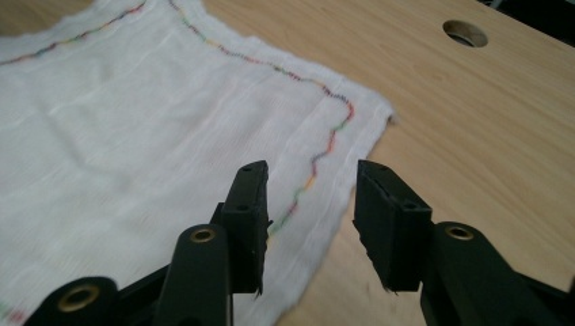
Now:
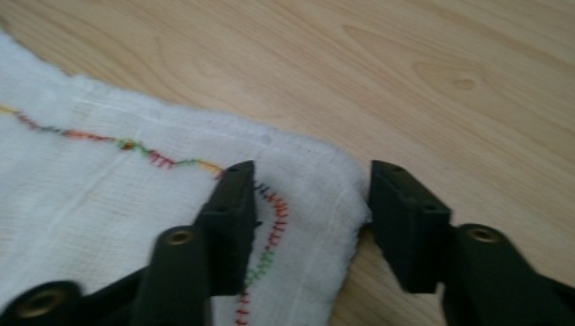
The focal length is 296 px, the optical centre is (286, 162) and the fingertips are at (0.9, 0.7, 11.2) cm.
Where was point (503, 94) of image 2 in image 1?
[456, 85]
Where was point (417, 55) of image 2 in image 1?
[415, 62]
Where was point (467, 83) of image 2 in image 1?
[439, 78]
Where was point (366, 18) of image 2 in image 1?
[391, 43]
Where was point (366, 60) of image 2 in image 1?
[391, 60]
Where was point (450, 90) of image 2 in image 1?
[431, 79]
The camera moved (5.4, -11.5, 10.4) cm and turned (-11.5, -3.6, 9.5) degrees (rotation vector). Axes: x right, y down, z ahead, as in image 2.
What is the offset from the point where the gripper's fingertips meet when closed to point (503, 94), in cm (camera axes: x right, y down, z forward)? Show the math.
Same point in image 1: (456, 85)
Lens distortion: small
Corrected for the turn = (456, 85) rotated by (11.5, 3.6, -9.5) degrees = (476, -21)
Disparity in y = -21 - 94 = -115 px
Pixels from centre = -21 - 162 = -183 px
Depth = (focal length · move down - pixels from centre · move ahead) / disparity = (296 · (-11.5) - (-183) · 10.4) / (-115) = (-3404 - (-1903.2)) / (-115) = -1500.8 / (-115) = 13.1 cm
Right of the camera = (x - centre x) · depth / focal length = (503 - 286) · 13.1 / 296 = 9.6 cm
Down from the camera = (y - centre y) · depth / focal length = (94 - 162) · 13.1 / 296 = -3.0 cm
From the fingertips = (right, down, depth) - fingertips = (9.6, -3.0, 13.1) - (0.9, 0.7, 11.2) = (8.7, -3.7, 1.9) cm
If I closed now, would that point be between the fingertips? no
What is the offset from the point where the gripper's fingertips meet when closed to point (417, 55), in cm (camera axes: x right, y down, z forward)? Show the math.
Same point in image 1: (415, 62)
Lens distortion: small
Corrected for the turn = (415, 62) rotated by (11.5, 3.6, -9.5) degrees = (427, -40)
Disparity in y = -40 - 55 = -95 px
Pixels from centre = -40 - 162 = -202 px
Depth = (focal length · move down - pixels from centre · move ahead) / disparity = (296 · (-11.5) - (-202) · 10.4) / (-95) = (-3404 - (-2100.8)) / (-95) = -1303.2 / (-95) = 13.7 cm
Right of the camera = (x - centre x) · depth / focal length = (417 - 286) · 13.7 / 296 = 6.1 cm
Down from the camera = (y - centre y) · depth / focal length = (55 - 162) · 13.7 / 296 = -5.0 cm
From the fingertips = (right, down, depth) - fingertips = (6.1, -5.0, 13.7) - (0.9, 0.7, 11.2) = (5.2, -5.7, 2.5) cm
If I closed now, would that point be between the fingertips? no
